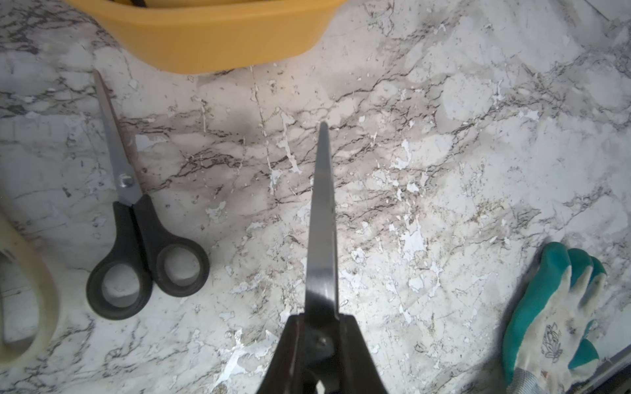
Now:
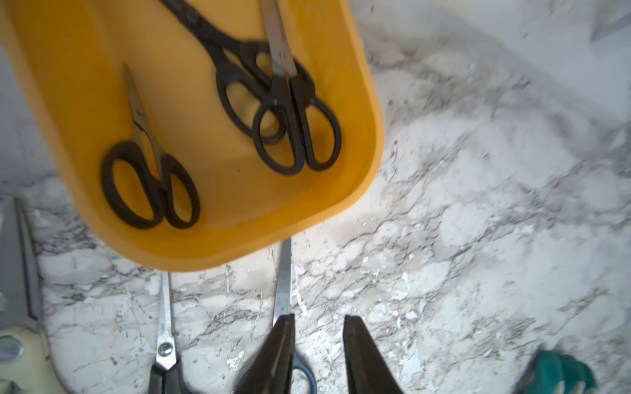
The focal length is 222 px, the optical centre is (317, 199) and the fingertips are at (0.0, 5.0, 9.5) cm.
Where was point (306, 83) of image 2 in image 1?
out of view
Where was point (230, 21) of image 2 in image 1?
out of view
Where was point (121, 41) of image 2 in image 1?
out of view
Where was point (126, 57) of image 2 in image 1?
out of view
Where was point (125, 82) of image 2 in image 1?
out of view
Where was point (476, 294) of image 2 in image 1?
[480, 175]
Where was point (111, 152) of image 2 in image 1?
out of view
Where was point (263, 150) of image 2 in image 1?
out of view
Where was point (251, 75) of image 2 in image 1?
out of view
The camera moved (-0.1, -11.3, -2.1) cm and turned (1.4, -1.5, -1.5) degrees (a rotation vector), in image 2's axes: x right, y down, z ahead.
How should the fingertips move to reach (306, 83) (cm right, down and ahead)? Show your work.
In image 1: out of view, so can't triangulate
Estimated depth: about 17.4 cm
Right of the camera: about -0.9 cm
Down from the camera: about -8.5 cm
Offset = (right, down, depth) - fingertips = (-0.9, -8.5, 17.4) - (0.0, 5.0, 9.5) = (-0.9, -13.5, 7.9) cm
Would the fingertips close on that exact spot? no
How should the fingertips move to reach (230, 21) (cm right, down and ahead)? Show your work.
In image 1: out of view, so can't triangulate
Estimated depth: about 17.3 cm
Right of the camera: about -6.8 cm
Down from the camera: about -13.0 cm
Offset = (right, down, depth) - fingertips = (-6.8, -13.0, 17.3) - (0.0, 5.0, 9.5) = (-6.8, -18.0, 7.8) cm
Would the fingertips close on that exact spot? no
